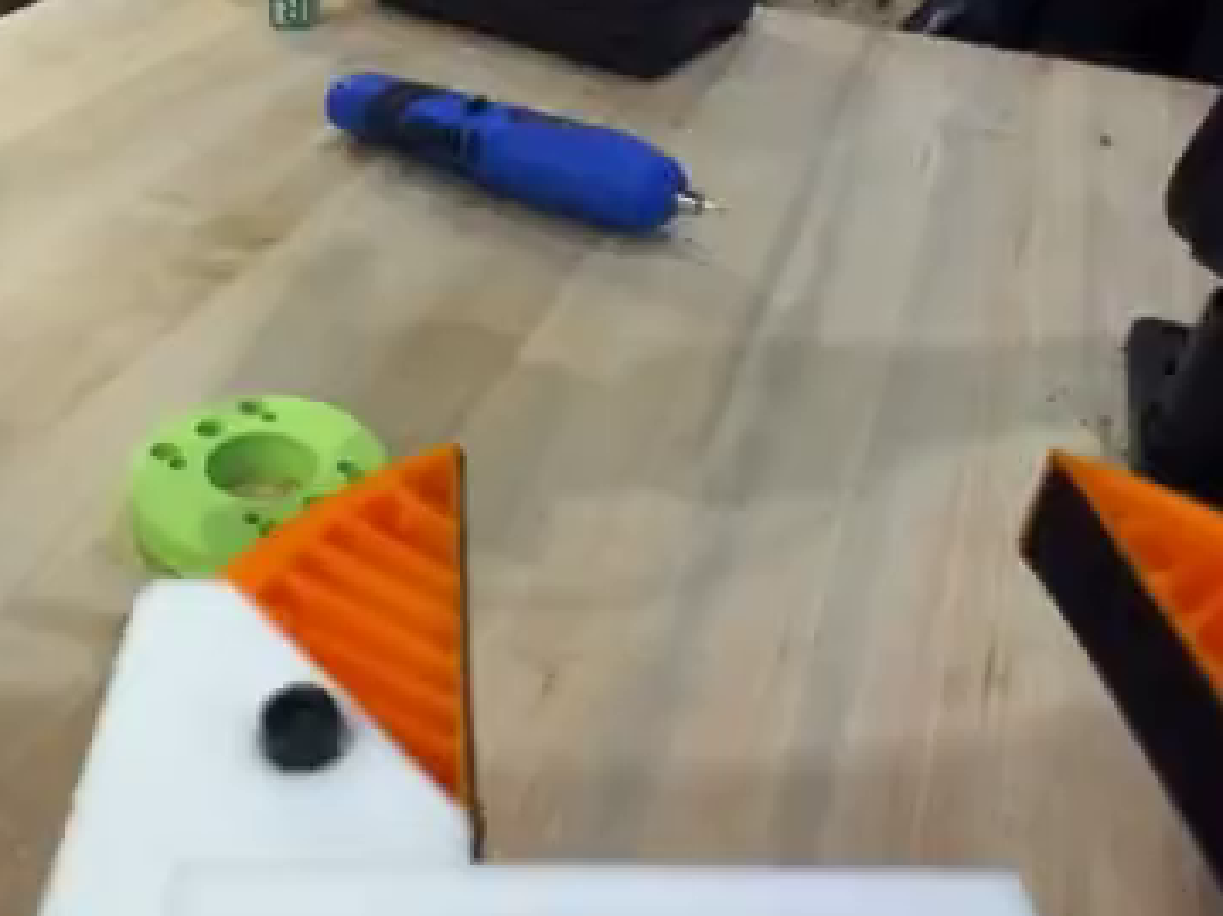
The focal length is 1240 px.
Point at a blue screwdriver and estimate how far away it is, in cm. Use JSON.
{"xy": [577, 171], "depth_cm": 60.1}
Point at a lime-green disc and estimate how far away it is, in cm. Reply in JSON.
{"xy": [250, 454], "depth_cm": 43.4}
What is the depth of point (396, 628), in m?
0.159
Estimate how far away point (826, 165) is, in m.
0.701
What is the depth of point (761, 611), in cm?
40.6
